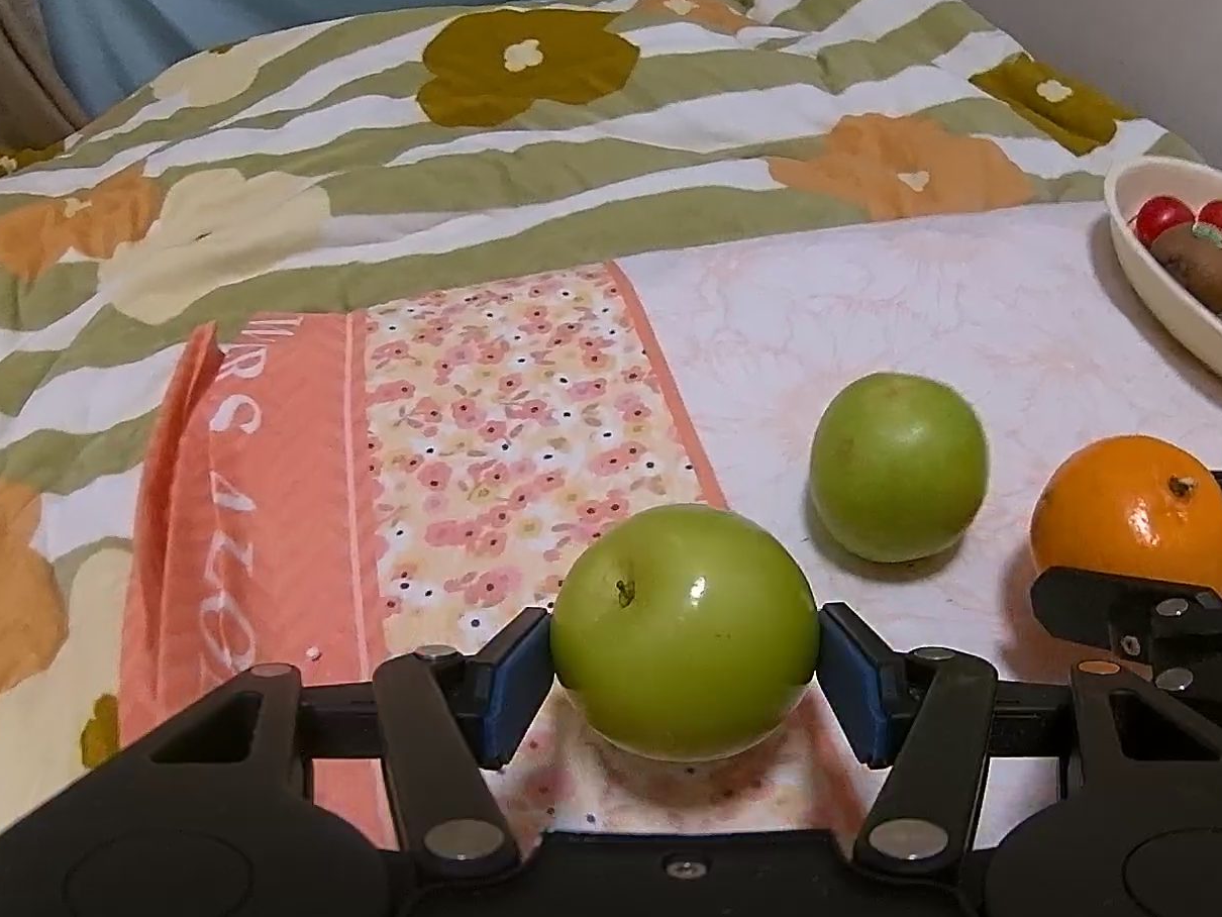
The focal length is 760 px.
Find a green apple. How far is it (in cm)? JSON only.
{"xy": [686, 623], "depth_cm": 12.6}
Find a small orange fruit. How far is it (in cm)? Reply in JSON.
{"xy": [1129, 505], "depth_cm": 16.1}
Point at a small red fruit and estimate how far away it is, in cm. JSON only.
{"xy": [1167, 208], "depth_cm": 31.7}
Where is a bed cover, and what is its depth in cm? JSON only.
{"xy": [478, 186], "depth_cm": 66.2}
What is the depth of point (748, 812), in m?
0.170
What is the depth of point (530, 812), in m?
0.167
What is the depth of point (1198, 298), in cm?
27.3
